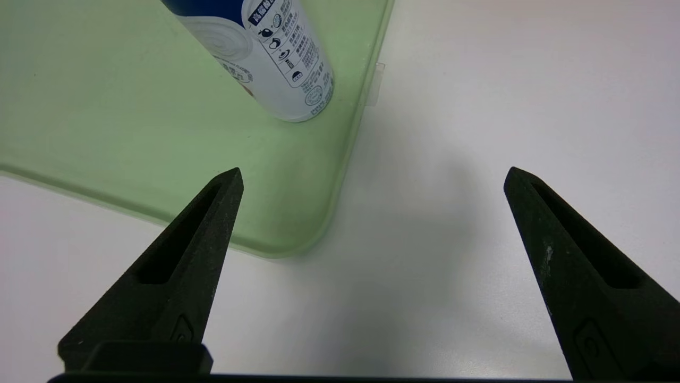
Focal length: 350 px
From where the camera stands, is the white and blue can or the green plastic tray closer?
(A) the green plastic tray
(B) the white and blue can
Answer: (B) the white and blue can
